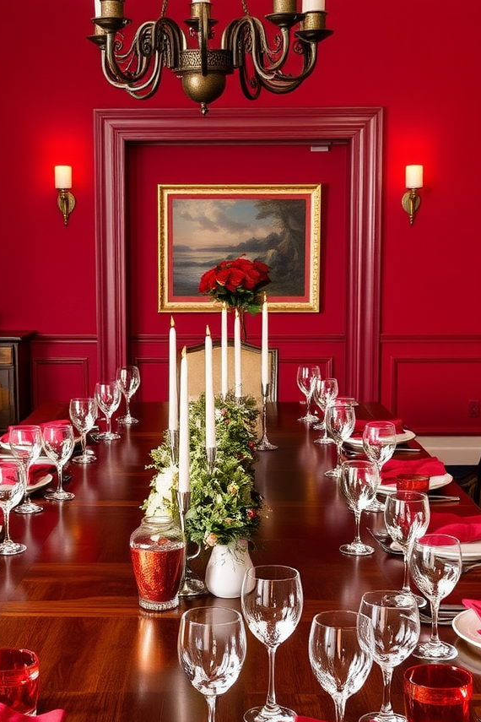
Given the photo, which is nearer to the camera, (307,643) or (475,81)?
(307,643)

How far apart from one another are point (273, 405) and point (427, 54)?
9.95 feet

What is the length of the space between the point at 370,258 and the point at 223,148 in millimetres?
1191

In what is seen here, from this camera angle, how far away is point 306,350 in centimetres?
678

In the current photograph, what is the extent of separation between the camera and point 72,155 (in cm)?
640

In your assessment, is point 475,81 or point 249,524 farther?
point 475,81

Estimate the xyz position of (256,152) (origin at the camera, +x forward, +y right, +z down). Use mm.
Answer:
(6643, 105, -1350)

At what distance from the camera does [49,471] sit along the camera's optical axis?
3062 mm

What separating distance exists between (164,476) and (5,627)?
425mm

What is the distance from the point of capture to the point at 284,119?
636cm

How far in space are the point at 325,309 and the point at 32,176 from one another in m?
2.07

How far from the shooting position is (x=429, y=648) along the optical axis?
1772 mm

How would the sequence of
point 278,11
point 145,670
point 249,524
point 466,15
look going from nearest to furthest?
point 145,670, point 249,524, point 278,11, point 466,15

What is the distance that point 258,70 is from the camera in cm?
263

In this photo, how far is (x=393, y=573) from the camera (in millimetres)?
2186

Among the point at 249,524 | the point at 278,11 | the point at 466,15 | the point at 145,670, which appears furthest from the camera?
the point at 466,15

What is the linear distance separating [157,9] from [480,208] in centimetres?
237

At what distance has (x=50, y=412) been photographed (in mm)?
4001

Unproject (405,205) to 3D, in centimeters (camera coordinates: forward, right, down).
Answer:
(642, 102, -96)

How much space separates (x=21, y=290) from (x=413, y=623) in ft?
17.5

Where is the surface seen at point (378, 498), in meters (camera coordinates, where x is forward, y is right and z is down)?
(2.81, 0.38, 0.38)

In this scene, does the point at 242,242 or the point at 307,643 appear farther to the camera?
the point at 242,242

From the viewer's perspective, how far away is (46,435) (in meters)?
2.85
